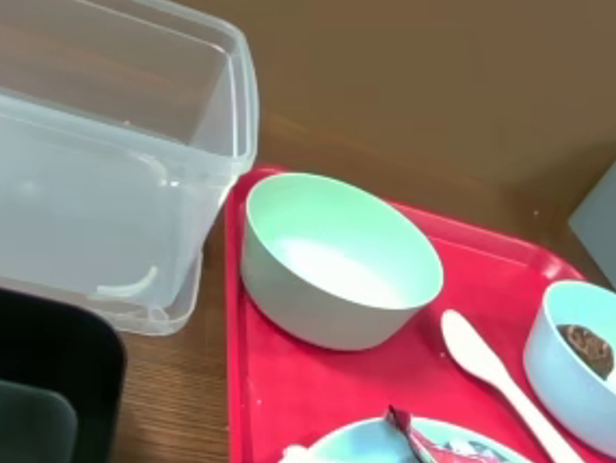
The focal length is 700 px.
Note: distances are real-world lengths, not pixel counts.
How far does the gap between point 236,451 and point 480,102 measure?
434 millimetres

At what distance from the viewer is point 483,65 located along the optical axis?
2.006 feet

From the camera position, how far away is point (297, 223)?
432mm

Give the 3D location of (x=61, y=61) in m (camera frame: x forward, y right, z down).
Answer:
(0.439, -0.156, -0.107)

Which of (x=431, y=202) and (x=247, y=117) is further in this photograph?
(x=431, y=202)

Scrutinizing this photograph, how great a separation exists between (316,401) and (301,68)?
0.337 meters

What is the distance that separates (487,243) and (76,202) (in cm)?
33.5

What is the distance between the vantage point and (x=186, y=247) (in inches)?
13.06

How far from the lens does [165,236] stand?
0.325 meters

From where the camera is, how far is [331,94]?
0.617 m

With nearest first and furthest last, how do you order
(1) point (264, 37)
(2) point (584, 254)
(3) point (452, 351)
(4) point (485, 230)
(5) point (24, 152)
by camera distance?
(5) point (24, 152)
(3) point (452, 351)
(4) point (485, 230)
(1) point (264, 37)
(2) point (584, 254)

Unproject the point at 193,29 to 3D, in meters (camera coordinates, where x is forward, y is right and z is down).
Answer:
(0.430, -0.071, -0.126)

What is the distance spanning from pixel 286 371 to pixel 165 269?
0.080 m

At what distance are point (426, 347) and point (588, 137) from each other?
13.74 inches

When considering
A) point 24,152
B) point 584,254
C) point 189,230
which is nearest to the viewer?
point 24,152

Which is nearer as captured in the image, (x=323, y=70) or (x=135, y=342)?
(x=135, y=342)

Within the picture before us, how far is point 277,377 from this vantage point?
0.353 metres

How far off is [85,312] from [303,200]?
0.597ft

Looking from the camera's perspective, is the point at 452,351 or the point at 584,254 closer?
the point at 452,351

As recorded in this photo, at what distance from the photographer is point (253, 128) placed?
32.5cm

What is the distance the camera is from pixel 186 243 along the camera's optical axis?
1.080 ft

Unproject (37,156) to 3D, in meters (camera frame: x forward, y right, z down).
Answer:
(0.283, -0.109, -0.030)

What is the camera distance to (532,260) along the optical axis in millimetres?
550
